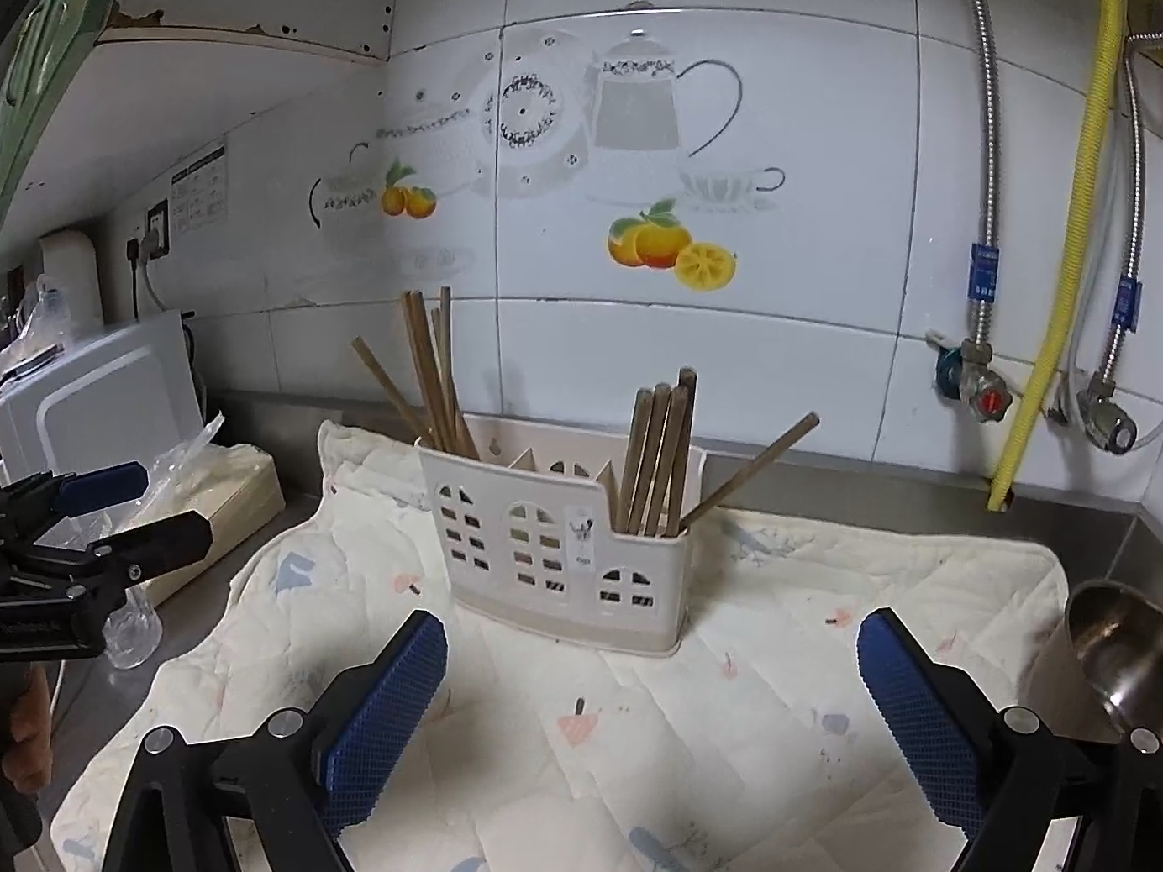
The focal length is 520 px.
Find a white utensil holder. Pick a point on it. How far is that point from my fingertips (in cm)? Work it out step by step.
Where the fingertips would meet: at (652, 613), depth ≈ 12.9 cm
White utensil holder: at (534, 557), depth ≈ 33.9 cm
Forward = object depth - fingertip depth = 33.9 - 12.9 = 21.0 cm
Right of the fingertips ≈ -7.7 cm
Down from the fingertips ≈ 2.2 cm
Straight-line distance = √(forward² + right² + down²) = √(21.0² + (-7.7)² + 2.2²) = 22.5 cm
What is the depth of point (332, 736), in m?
0.063
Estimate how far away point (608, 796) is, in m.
0.256
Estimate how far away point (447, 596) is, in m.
0.400
